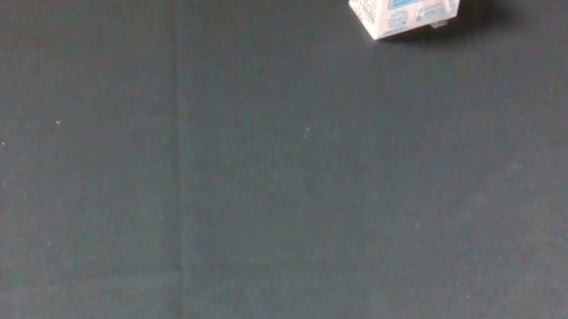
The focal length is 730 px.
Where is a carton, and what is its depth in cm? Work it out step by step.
Position in the image: (405, 1)
Endpoints: (349, 5), (458, 5)
Size in the image = 458 - 349 = 109 px
Real size ~ 7.3 cm
Depth = focal length * real size / size in the image = 730 * 7.3 / 109 = 48.9 cm
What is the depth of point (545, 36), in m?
0.50
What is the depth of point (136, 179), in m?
0.44
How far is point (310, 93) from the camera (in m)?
0.48
